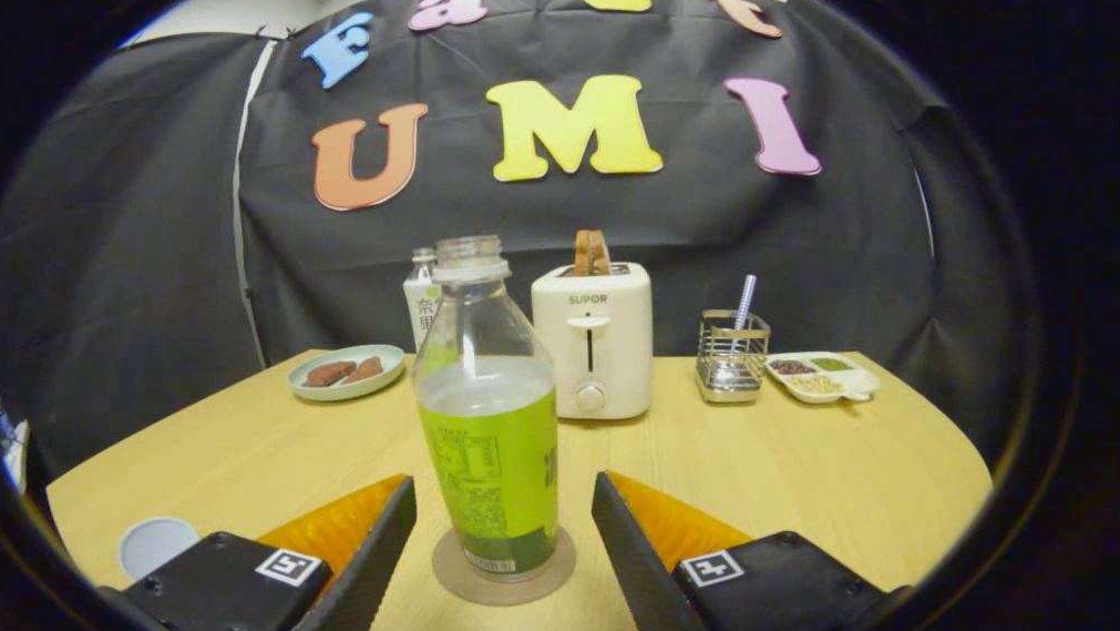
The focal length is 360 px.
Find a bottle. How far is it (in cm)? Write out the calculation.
Position in the image: (482, 373)
Edge pixels: (423, 422), (555, 394)
Size in the image = √((555 - 423)² + (422 - 394)²) = 135 px
Physical size ≈ 5.8 cm
Depth = focal length × physical size / size in the image = 360 × 5.8 / 135 = 15.5 cm
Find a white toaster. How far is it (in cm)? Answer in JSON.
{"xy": [591, 308], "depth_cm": 36.3}
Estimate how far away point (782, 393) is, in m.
0.389
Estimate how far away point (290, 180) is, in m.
0.721
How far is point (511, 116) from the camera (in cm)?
58.8
